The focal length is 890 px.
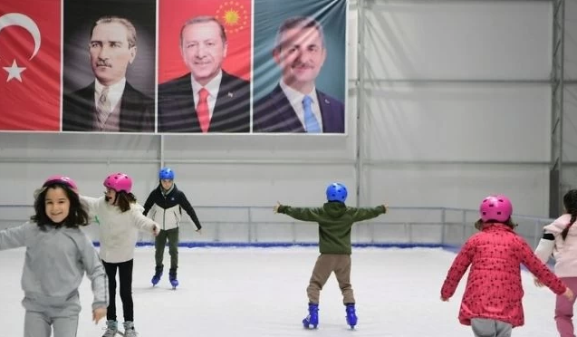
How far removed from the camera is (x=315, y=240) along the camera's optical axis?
20751 mm

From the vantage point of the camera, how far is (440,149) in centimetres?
2297

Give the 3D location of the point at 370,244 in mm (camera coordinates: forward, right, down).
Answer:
(21059, 1903, 1768)

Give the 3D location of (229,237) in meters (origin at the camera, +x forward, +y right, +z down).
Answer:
(20.46, -1.36, 1.60)

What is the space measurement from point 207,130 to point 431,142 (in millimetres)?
5707

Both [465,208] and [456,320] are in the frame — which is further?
[465,208]

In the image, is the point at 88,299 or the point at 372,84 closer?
the point at 88,299

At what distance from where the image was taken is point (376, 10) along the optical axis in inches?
902

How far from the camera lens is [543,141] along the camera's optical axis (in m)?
23.2

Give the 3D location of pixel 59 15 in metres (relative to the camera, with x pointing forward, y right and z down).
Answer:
(20.98, -5.47, -3.65)

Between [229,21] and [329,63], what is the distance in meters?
2.61

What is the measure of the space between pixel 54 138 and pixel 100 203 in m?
14.1

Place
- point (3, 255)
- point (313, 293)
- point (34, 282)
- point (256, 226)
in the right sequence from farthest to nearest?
point (256, 226) → point (3, 255) → point (313, 293) → point (34, 282)

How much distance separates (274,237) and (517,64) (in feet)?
25.6

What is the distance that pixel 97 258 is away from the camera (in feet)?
16.4

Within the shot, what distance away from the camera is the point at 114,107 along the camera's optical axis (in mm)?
21158

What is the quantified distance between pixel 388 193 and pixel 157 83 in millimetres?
6415

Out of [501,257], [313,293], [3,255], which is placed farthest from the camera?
[3,255]

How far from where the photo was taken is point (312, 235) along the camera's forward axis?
20.7 metres

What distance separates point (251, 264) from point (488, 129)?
925 centimetres

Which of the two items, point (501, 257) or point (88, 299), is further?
point (88, 299)

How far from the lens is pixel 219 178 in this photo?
22.2m

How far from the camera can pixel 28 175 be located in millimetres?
21750
